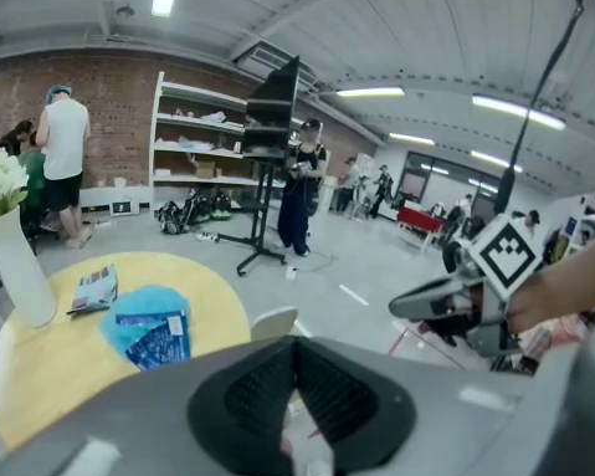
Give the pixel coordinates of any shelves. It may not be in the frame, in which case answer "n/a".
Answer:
(199, 152)
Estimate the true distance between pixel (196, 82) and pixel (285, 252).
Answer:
Around 3.09 meters, point to point.
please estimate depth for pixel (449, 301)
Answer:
That's 0.18 meters.
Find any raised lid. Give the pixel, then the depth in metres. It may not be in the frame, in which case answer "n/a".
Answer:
n/a
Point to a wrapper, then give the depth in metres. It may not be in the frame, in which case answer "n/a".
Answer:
(147, 311), 0.25 meters
